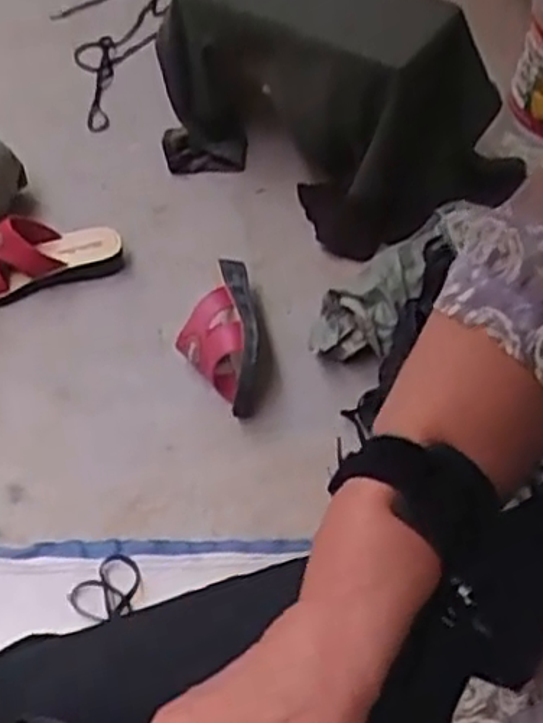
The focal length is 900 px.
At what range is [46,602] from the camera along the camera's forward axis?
87.2cm

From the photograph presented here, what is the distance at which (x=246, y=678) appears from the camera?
306 millimetres

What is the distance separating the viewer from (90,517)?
0.947 metres

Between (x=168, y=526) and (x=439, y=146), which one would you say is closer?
(x=168, y=526)

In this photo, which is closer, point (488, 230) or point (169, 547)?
point (488, 230)

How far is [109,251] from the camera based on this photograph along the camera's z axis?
1.194 meters

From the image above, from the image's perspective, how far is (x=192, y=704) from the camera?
0.308m

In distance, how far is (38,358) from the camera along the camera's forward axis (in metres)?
1.095

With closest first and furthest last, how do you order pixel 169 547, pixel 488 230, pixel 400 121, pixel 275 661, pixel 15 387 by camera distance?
pixel 275 661
pixel 488 230
pixel 169 547
pixel 15 387
pixel 400 121

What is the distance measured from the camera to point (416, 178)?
1.246 metres

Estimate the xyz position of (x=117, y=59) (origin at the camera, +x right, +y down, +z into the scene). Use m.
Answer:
(-0.276, -0.541, 1.631)

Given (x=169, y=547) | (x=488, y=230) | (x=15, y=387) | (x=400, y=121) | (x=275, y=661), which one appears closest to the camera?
(x=275, y=661)

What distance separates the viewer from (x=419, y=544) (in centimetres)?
31.6

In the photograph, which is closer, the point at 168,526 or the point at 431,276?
the point at 168,526

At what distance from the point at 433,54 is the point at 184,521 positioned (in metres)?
0.683

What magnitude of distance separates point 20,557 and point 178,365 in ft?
0.984

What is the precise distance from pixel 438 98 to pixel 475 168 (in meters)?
0.151

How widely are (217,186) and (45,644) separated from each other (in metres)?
0.960

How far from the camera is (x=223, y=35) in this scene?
1295 mm

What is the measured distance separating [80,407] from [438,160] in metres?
0.608

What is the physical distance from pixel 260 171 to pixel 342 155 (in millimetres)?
130

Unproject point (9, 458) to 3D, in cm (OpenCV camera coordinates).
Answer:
(-28.5, 10.5, 97.9)

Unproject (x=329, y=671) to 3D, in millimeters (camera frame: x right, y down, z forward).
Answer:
(20, 104, 297)
